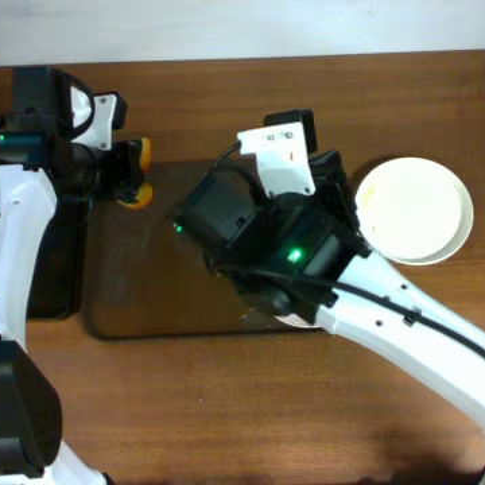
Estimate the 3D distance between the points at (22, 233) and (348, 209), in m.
0.291
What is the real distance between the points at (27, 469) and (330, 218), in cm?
30.6
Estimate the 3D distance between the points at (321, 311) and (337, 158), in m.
0.253
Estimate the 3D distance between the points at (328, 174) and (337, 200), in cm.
2.6
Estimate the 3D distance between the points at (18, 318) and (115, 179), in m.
0.282
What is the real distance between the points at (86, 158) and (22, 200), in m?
0.168
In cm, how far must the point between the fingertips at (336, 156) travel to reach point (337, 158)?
1.1
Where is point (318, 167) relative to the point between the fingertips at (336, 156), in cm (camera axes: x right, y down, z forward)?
-2.5, 2.1, -7.4
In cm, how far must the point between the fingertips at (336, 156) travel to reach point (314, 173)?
9.0
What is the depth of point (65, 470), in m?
0.584
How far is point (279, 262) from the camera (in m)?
0.459
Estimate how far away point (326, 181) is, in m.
0.576
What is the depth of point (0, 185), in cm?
53.2
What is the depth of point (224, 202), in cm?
50.5
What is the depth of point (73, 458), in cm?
61.2
